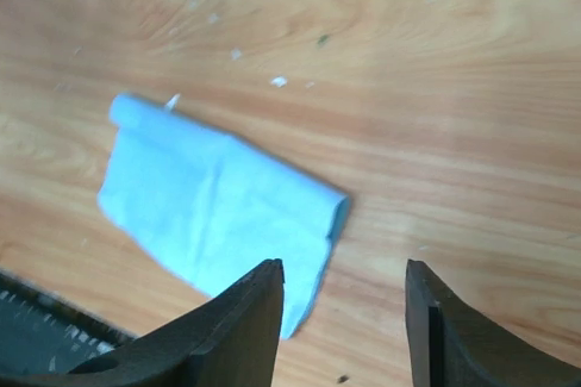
Would a 4 centimeters advance of the TCP along its approach vector fall short of the light blue cleaning cloth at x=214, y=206?
A: No
B: Yes
Answer: B
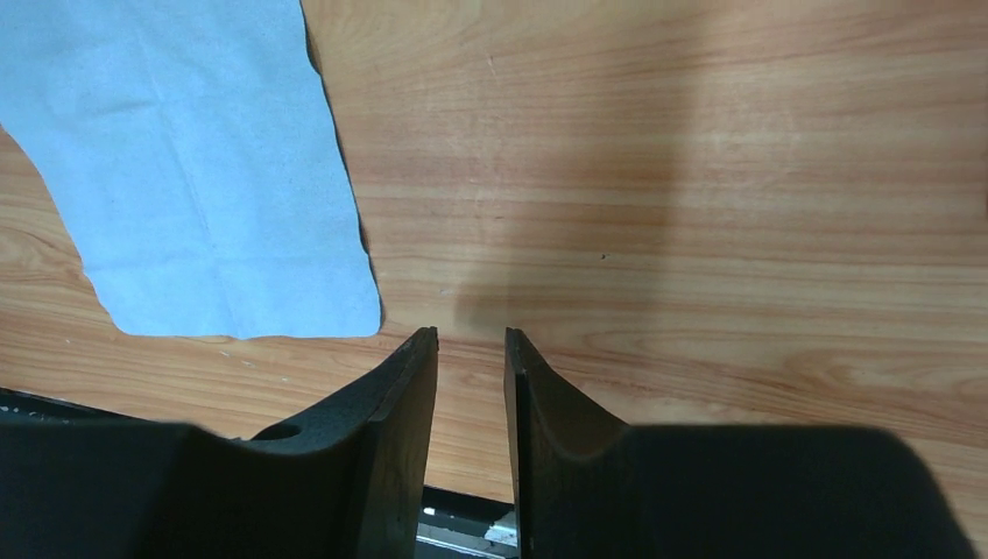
Would a 4.5 centimeters advance of the TCP along its approach vector fall short of the light blue cleaning cloth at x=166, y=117?
A: Yes
B: No
Answer: A
